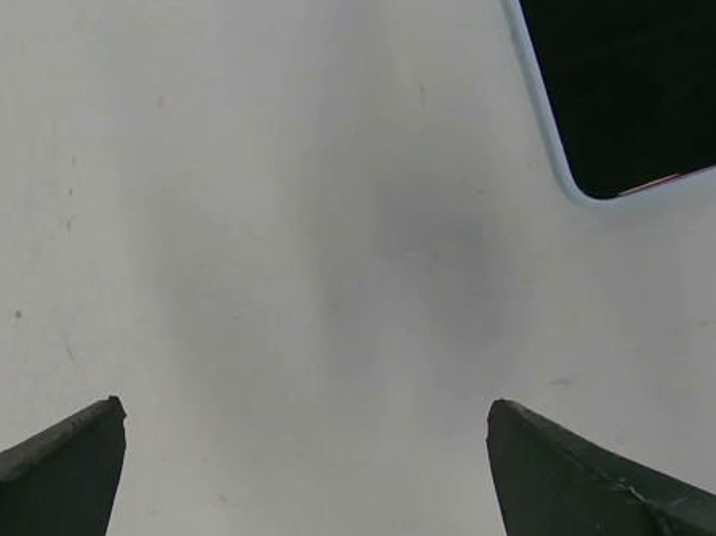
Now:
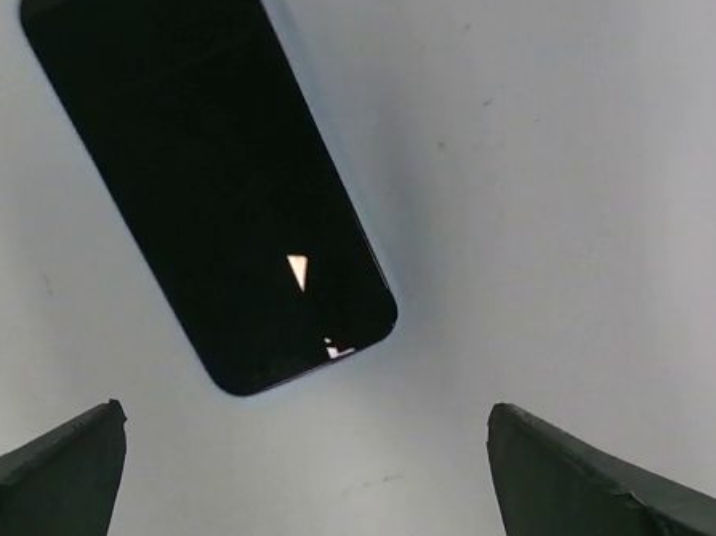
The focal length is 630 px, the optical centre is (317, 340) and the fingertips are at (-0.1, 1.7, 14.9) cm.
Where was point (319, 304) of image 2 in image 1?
[704, 114]
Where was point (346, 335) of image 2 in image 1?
out of view
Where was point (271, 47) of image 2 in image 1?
out of view
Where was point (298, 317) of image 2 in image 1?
[678, 124]
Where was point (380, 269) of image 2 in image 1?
out of view
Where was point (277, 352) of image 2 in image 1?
[644, 158]
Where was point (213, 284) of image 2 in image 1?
[595, 87]
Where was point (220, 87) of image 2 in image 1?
out of view
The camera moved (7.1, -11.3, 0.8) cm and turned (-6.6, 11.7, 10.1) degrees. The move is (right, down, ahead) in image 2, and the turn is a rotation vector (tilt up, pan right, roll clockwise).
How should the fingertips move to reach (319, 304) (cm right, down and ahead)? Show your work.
Match in image 1: (704, 114)
Lens distortion: small
Corrected for the turn = (704, 114) rotated by (6.6, -11.7, -10.1) degrees = (512, 1)
Disparity in y = 1 - 304 = -303 px
Pixels from centre = 1 - 340 = -339 px
Depth = (focal length × move down - pixels from centre × move ahead) / disparity = (630 × (-11.3) - (-339) × 0.8) / (-303) = (-7119 - (-271.2)) / (-303) = -6847.8 / (-303) = 22.6 cm
Right of the camera = (x - centre x) × depth / focal length = (319 - 317) × 22.6 / 630 = 0.1 cm
Down from the camera = (y - centre y) × depth / focal length = (304 - 340) × 22.6 / 630 = -1.3 cm
Offset = (right, down, depth) - fingertips = (0.1, -1.3, 22.6) - (-0.1, 1.7, 14.9) = (0.2, -3.0, 7.7) cm
If I closed now, would that point be between the fingertips? no
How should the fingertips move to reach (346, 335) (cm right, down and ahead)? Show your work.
Match in image 1: out of view, so can't triangulate
Estimated depth ≈ 22.7 cm
Right of the camera = (x - centre x) × depth / focal length = (346 - 317) × 22.7 / 630 = 1.0 cm
Down from the camera = (y - centre y) × depth / focal length = (335 - 340) × 22.7 / 630 = -0.2 cm
Offset = (right, down, depth) - fingertips = (1.0, -0.2, 22.7) - (-0.1, 1.7, 14.9) = (1.1, -1.9, 7.8) cm
If I closed now, would that point be between the fingertips? no
